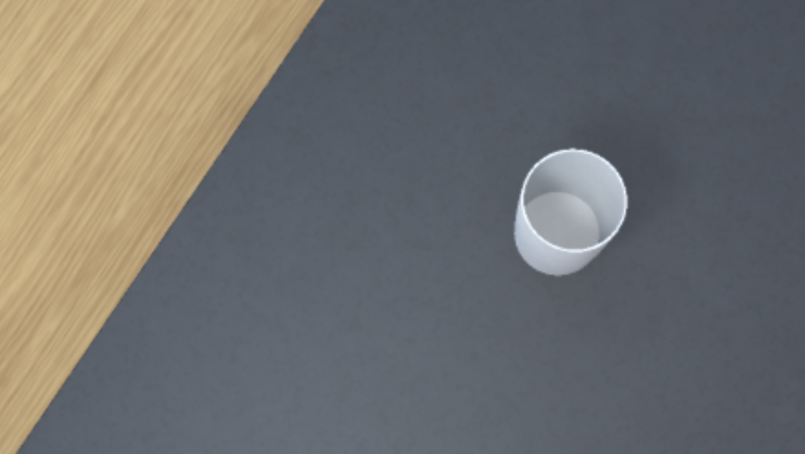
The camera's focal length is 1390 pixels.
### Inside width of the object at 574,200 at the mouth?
7.5 centimetres.

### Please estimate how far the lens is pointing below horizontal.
77 deg.

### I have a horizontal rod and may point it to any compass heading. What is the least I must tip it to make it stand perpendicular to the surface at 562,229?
90 deg.

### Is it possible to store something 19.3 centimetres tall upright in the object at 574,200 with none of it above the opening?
No.

